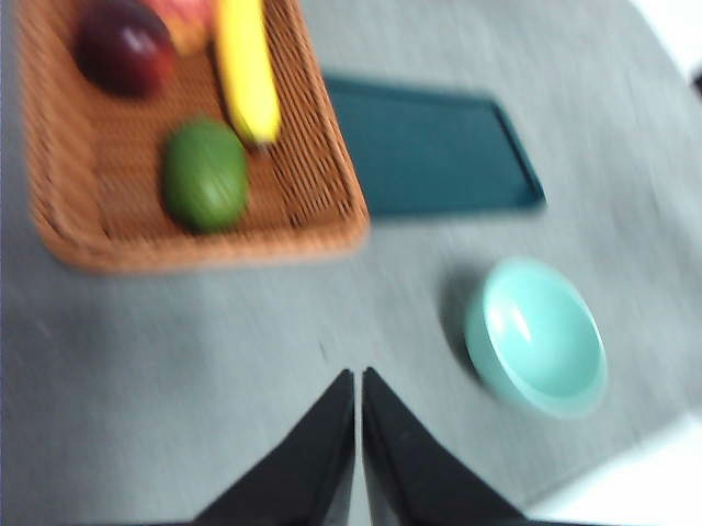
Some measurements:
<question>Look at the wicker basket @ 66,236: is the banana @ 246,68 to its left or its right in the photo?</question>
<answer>Right</answer>
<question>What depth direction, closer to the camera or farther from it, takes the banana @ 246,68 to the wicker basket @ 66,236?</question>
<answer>Closer</answer>
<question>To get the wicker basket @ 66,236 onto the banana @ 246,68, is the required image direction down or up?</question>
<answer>Up</answer>
